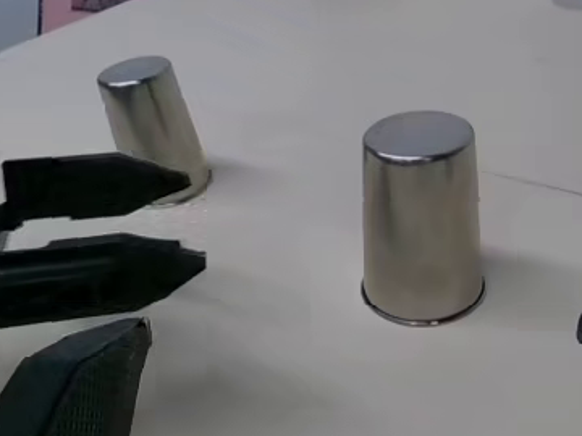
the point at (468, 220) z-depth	0.264 m.
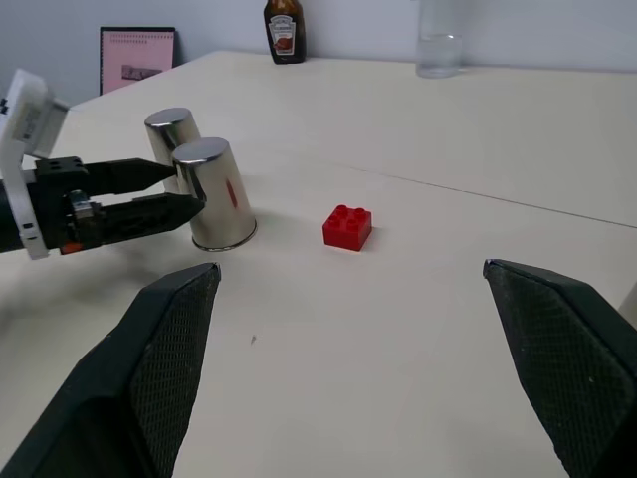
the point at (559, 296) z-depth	0.073 m.
